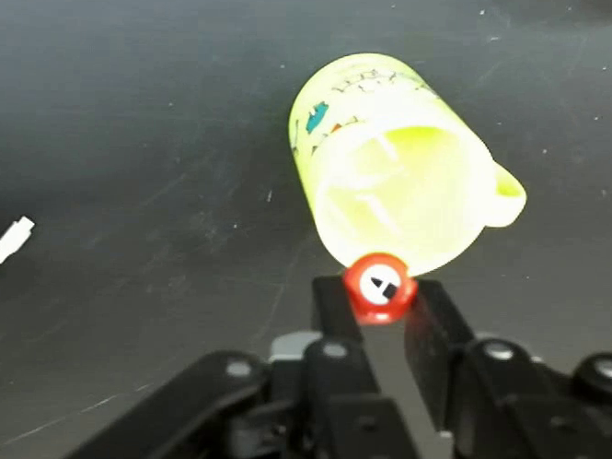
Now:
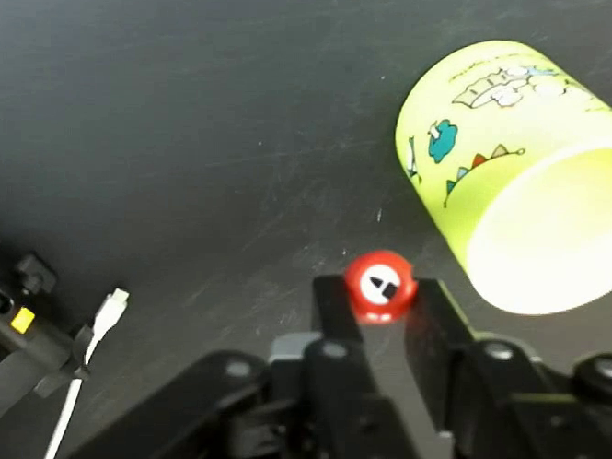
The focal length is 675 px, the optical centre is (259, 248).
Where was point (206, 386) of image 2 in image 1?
on the gripper
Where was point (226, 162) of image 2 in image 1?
[139, 115]
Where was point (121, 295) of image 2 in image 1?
[26, 223]
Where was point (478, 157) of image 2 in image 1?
[336, 125]
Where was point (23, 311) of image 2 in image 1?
out of view
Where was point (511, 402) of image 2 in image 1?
on the gripper
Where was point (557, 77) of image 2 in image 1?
[416, 82]
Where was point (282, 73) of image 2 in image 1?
[197, 43]
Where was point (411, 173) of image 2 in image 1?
[294, 150]
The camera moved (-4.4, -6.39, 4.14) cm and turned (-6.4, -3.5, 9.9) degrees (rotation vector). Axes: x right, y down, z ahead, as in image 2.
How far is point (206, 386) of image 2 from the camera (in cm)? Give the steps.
Same point in image 1: it moves with the camera, so can't triangulate
Estimated depth ≈ 11.4 cm
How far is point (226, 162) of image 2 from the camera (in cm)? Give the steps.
Same point in image 1: (139, 115)
Lens distortion: small
Corrected for the turn = (139, 115) rotated by (6.4, 3.5, -9.9) degrees = (150, 56)
Parallax in y = 56 − 162 = -106 px
Pixels from centre = 56 − 248 = -192 px
Depth = (focal length × move down − pixels from centre × move ahead) ÷ parallax = (675 × (-6.39) − (-192) × 4.14) ÷ (-106) = (-4313.25 − (-794.88)) ÷ (-106) = -3518.37 ÷ (-106) = 33.2 cm
